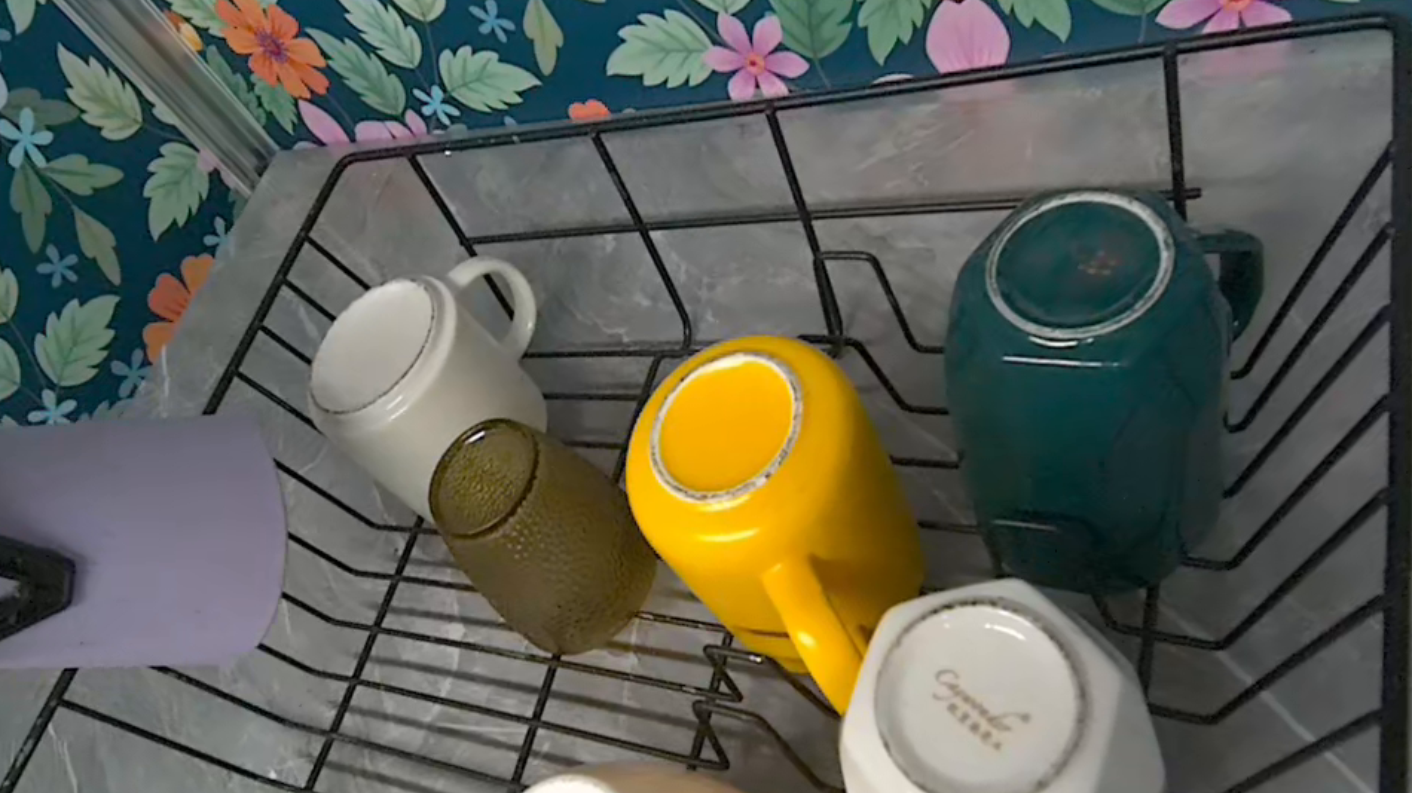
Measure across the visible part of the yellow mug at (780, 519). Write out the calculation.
Real size ≈ 7.1 cm
Edge pixels: (699, 596), (874, 431)
Apparent size = sqrt((874 - 699)^2 + (596 - 431)^2) = 241 px
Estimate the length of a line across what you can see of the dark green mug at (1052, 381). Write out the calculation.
Real size ≈ 7.4 cm
Edge pixels: (946, 360), (1221, 415)
Apparent size = sqrt((1221 - 946)^2 + (415 - 360)^2) = 280 px
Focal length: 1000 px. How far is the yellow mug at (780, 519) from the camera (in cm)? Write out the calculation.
Depth = focal length * real size / apparent size = 1000 * 7.1 / 241 = 29.5 cm
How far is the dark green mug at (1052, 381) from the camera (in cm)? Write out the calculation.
Depth = focal length * real size / apparent size = 1000 * 7.4 / 280 = 26.4 cm
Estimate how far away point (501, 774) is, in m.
0.44
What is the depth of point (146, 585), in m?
0.32
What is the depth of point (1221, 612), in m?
0.34
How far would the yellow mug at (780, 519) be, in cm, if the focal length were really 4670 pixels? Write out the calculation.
Depth = focal length * real size / apparent size = 4670 * 7.1 / 241 = 137.6 cm
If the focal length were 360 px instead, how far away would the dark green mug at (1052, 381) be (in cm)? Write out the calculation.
Depth = focal length * real size / apparent size = 360 * 7.4 / 280 = 9.5 cm
